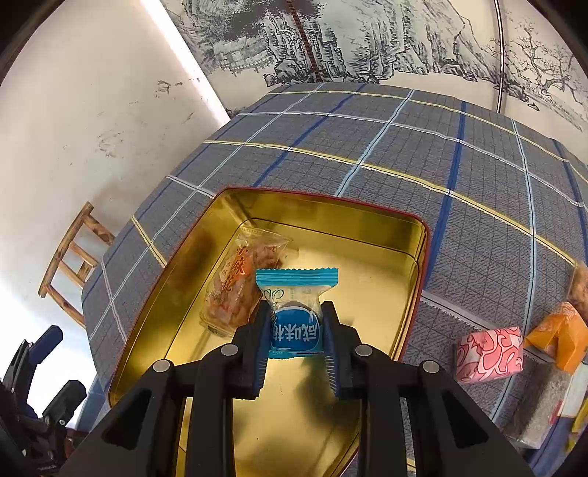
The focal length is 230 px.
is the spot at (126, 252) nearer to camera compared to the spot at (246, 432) No
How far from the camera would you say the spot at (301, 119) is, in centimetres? Estimated at 33.4 cm.
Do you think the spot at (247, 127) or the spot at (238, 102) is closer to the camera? The spot at (247, 127) is in front.
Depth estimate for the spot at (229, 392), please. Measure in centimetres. I'd say 6.1 cm.
